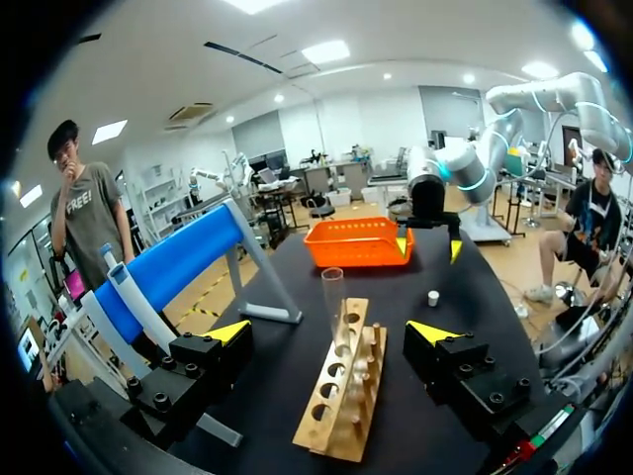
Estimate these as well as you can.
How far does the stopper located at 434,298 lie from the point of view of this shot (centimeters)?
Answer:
approx. 37.3 cm
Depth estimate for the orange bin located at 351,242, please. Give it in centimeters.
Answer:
approx. 52.7 cm
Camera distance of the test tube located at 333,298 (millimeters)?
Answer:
approx. 195 mm
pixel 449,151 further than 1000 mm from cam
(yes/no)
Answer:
no
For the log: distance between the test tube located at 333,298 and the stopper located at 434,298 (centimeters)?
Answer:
approx. 28.1 cm
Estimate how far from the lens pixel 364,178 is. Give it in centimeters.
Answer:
approx. 365.7 cm
